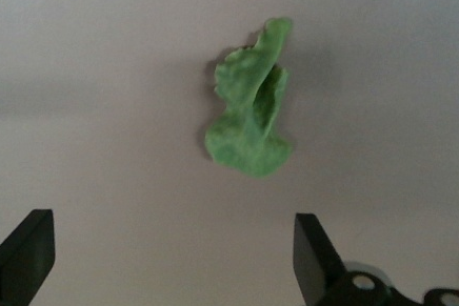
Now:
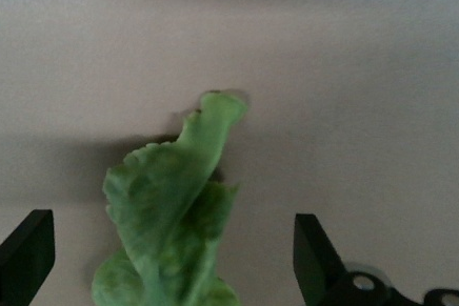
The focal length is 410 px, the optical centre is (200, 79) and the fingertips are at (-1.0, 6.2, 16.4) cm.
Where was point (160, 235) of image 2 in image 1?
[251, 94]
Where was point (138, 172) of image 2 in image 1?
[236, 64]
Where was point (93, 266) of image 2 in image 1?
[203, 129]
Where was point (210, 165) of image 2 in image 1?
[274, 58]
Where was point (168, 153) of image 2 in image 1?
[251, 52]
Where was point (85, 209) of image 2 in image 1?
[199, 94]
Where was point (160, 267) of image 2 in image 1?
[252, 111]
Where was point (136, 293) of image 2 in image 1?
[238, 128]
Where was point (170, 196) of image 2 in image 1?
[254, 74]
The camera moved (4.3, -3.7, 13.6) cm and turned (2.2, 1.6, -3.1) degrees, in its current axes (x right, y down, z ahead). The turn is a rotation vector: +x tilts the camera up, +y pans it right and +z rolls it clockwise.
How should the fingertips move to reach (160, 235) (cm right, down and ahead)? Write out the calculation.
Same point in image 1: (251, 94)
Lens distortion: small
Without the rotation = (251, 94) rotated by (-2.2, -1.6, 3.1) degrees = (238, 112)
Disparity in y = 112 − 235 = -123 px
Pixels from centre = 112 − 79 = 33 px
Depth = (focal length × move down − pixels from centre × move ahead) / disparity = (410 × (-3.7) − 33 × 13.6) / (-123) = (-1517 − 448.8) / (-123) = -1965.8 / (-123) = 16.0 cm
Right of the camera = (x − centre x) × depth / focal length = (160 − 200) × 16.0 / 410 = -1.6 cm
Down from the camera = (y − centre y) × depth / focal length = (235 − 79) × 16.0 / 410 = 6.1 cm
From the fingertips = (right, down, depth) − fingertips = (-1.6, 6.1, 16.0) − (-1.0, 6.2, 16.4) = (-0.6, -0.1, -0.4) cm
Between the fingers? yes
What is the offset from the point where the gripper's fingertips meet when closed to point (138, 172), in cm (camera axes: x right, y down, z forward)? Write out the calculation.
Same point in image 1: (236, 64)
Lens distortion: small
Without the rotation = (236, 64) rotated by (-2.2, -1.6, 3.1) degrees = (225, 81)
Disparity in y = 81 − 172 = -91 px
Pixels from centre = 81 − 79 = 2 px
Depth = (focal length × move down − pixels from centre × move ahead) / disparity = (410 × (-3.7) − 2 × 13.6) / (-91) = (-1517 − 27.2) / (-91) = -1544.2 / (-91) = 17.0 cm
Right of the camera = (x − centre x) × depth / focal length = (138 − 200) × 17.0 / 410 = -2.6 cm
Down from the camera = (y − centre y) × depth / focal length = (172 − 79) × 17.0 / 410 = 3.9 cm
From the fingertips = (right, down, depth) − fingertips = (-2.6, 3.9, 17.0) − (-1.0, 6.2, 16.4) = (-1.6, -2.3, 0.6) cm
Between the fingers? no
